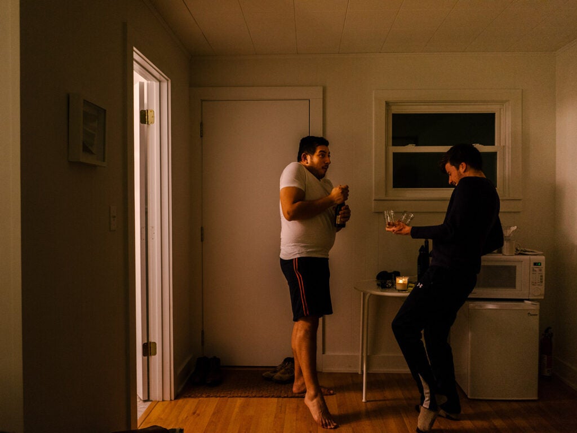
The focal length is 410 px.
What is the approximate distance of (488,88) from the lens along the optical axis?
3.10m

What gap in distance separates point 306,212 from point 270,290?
3.42 feet

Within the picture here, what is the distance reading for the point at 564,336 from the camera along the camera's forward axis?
9.87ft

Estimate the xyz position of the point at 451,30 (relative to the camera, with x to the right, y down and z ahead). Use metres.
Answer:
(1.06, -1.21, 2.69)

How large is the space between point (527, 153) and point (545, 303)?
1.13m

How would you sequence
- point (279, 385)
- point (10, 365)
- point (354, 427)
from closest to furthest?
point (10, 365) < point (354, 427) < point (279, 385)

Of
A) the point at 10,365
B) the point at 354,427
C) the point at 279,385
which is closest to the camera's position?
the point at 10,365

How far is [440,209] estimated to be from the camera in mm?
3092

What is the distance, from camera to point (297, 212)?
7.65 ft

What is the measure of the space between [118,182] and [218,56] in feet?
5.46

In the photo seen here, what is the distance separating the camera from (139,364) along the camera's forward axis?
108 inches

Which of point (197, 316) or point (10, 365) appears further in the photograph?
point (197, 316)

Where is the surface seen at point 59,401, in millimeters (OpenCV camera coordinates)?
(-779, 628, 1410)

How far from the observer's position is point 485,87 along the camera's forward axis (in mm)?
3104

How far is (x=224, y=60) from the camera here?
3164 millimetres

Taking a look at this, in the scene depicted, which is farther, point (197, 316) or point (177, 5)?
point (197, 316)

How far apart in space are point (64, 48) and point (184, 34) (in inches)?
57.3

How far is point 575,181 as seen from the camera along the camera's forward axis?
288 centimetres

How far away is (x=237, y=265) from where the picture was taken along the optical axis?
318 centimetres

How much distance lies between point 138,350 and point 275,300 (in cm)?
102

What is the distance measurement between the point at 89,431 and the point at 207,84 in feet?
7.95

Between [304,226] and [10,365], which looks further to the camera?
[304,226]

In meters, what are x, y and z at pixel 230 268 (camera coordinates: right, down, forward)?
(-0.44, 0.40, 3.19)
